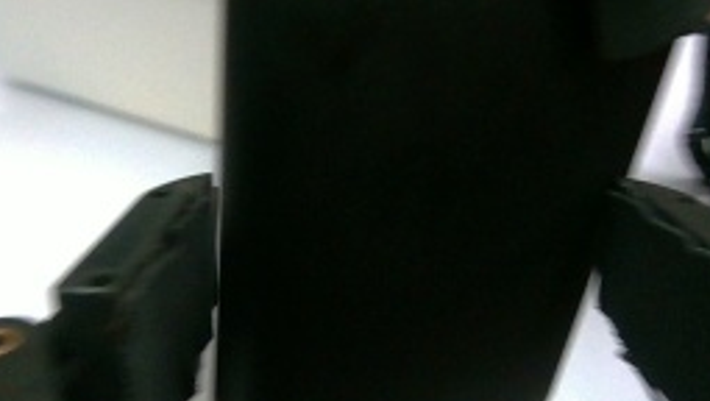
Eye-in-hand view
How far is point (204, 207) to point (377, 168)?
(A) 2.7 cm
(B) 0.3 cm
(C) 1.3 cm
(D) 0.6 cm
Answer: A
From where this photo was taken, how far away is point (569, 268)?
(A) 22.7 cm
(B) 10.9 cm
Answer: B
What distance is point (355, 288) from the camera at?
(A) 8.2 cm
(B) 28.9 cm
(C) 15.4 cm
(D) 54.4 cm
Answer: A
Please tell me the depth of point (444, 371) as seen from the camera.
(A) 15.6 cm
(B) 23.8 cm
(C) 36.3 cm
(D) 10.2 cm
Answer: D
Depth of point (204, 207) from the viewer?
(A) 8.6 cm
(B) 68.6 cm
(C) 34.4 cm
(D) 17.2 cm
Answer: A
